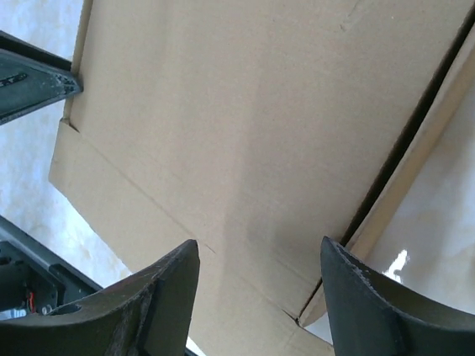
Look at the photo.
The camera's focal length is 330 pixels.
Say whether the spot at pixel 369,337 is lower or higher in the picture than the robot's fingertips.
lower
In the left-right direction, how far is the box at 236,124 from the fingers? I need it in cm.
1.4 left
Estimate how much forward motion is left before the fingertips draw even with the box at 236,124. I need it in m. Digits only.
0.068
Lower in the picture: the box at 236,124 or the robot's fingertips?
the robot's fingertips
